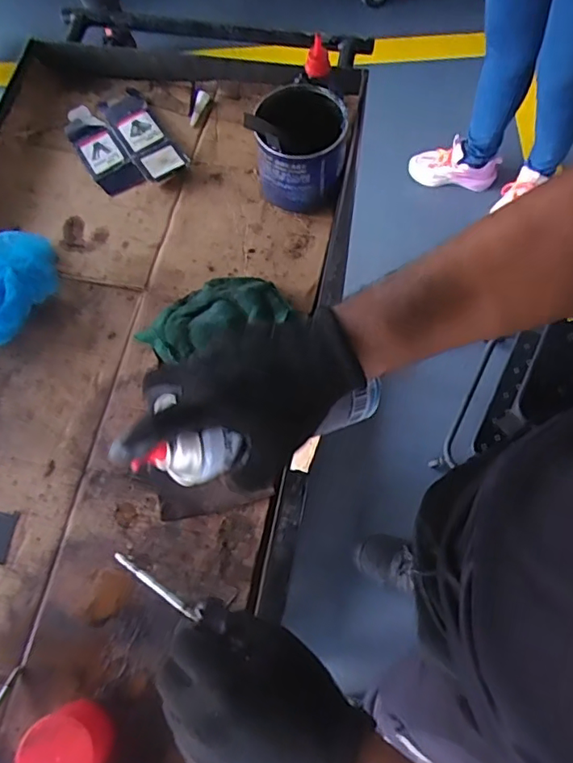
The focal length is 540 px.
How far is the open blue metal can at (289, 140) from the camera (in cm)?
61.7
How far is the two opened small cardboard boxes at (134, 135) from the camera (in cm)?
68.7
